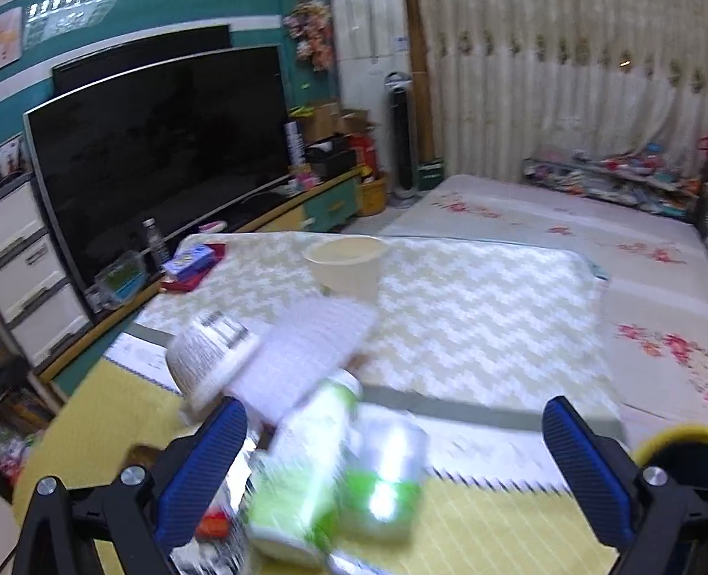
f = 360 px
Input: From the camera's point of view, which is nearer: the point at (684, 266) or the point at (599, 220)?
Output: The point at (684, 266)
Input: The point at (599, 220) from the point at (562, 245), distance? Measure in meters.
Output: 0.47 m
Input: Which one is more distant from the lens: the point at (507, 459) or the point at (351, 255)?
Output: The point at (351, 255)
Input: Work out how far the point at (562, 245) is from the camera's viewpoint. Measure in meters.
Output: 1.46 m
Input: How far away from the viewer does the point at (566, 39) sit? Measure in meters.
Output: 1.76 m
